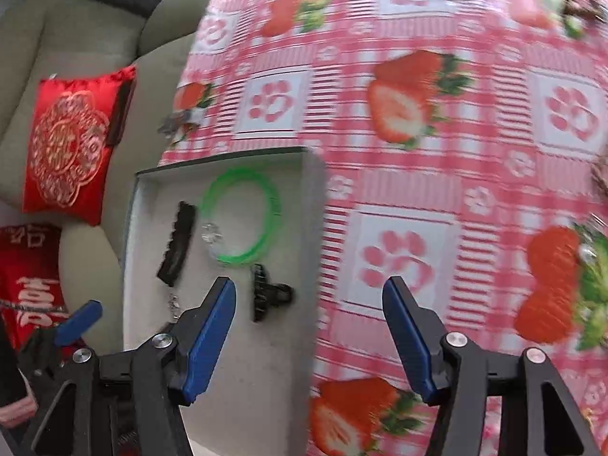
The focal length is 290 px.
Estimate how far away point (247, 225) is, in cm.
23.1
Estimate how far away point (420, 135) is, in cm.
18.9
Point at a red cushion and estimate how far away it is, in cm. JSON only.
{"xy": [69, 156], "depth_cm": 55.3}
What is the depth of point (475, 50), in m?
0.178
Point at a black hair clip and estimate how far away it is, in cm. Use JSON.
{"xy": [266, 295], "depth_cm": 20.2}
